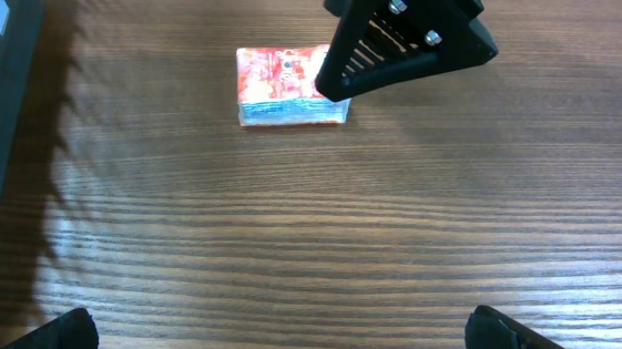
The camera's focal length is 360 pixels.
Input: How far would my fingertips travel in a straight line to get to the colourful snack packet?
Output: 17.0 centimeters
